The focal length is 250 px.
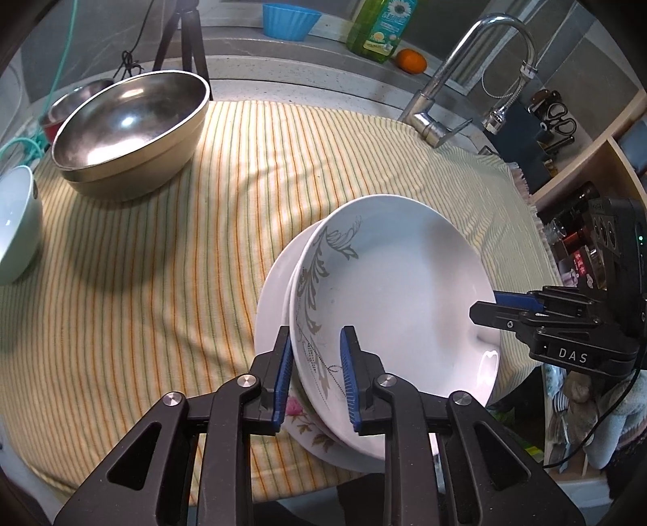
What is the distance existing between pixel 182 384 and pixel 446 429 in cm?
15.1

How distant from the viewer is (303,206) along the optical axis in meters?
0.211

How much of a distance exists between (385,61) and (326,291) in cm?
51.8

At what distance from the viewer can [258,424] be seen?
0.065m

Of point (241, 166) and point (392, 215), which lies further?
point (241, 166)

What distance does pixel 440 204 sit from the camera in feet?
0.933

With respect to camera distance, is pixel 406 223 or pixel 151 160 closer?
pixel 151 160

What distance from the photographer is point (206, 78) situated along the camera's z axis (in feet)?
0.834

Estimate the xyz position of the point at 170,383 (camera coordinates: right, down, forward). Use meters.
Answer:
(-0.097, 0.075, 0.129)

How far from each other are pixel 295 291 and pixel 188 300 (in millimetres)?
85

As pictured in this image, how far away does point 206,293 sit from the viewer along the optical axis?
16.1 cm

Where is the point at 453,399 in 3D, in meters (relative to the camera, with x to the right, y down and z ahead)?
(0.044, 0.043, 0.065)

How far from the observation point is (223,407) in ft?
0.208

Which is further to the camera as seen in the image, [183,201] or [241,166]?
[241,166]

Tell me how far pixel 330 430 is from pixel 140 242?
185 millimetres

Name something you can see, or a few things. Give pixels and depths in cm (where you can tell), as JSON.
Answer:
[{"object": "steel mixing bowl", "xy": [128, 129], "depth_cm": 15.6}, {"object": "striped cloth", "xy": [161, 262], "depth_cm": 15.8}, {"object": "pale green bowl", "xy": [12, 227]}, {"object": "faucet", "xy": [451, 63]}]

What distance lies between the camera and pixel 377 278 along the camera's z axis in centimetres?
17.6

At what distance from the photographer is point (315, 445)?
122 millimetres
